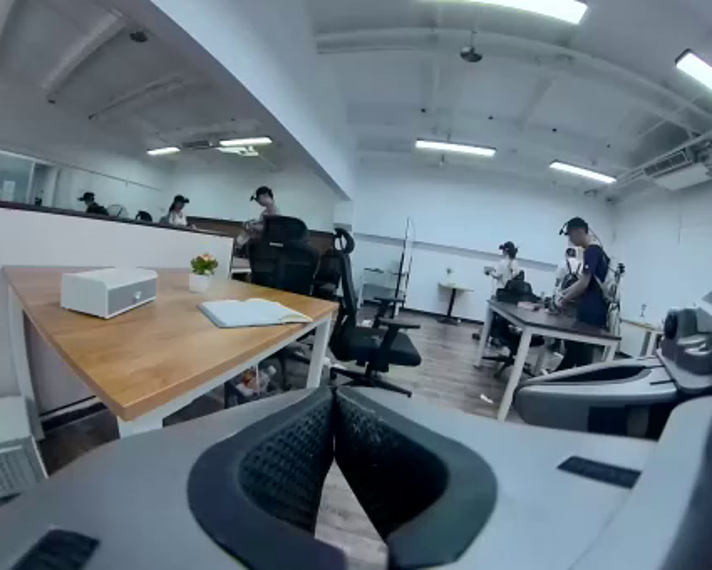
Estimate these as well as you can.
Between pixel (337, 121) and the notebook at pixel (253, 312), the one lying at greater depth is pixel (337, 121).
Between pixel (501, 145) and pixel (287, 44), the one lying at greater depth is pixel (501, 145).
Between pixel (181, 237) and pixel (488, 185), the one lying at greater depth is pixel (488, 185).
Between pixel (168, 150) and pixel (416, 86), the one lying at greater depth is pixel (168, 150).
